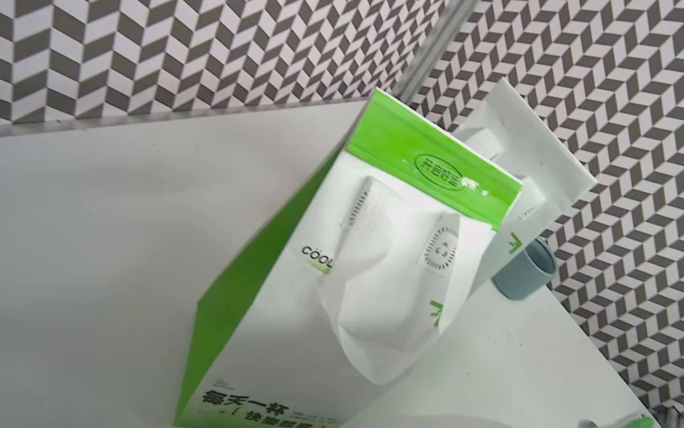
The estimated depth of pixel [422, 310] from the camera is 26.0 centimeters.
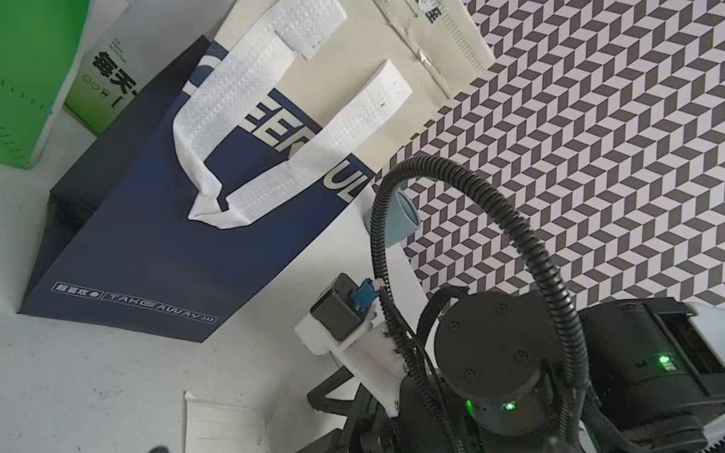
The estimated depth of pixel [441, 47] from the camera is 21.4 centimeters.
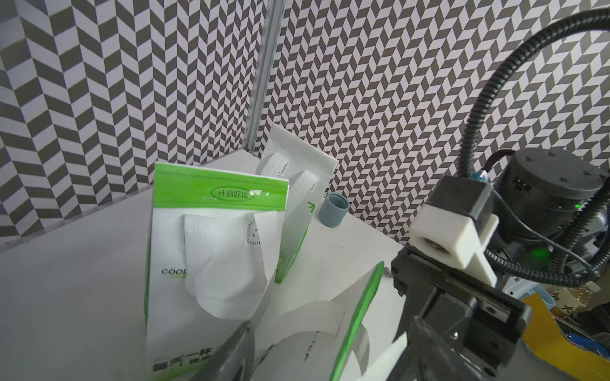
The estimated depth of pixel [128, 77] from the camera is 34.5 centimeters.
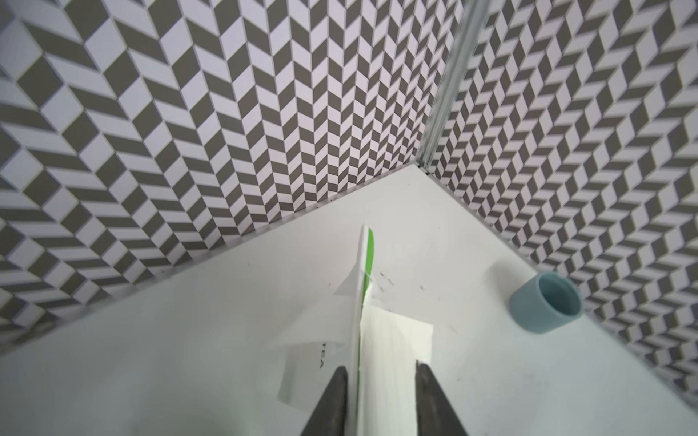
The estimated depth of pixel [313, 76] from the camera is 32.0 centimeters.
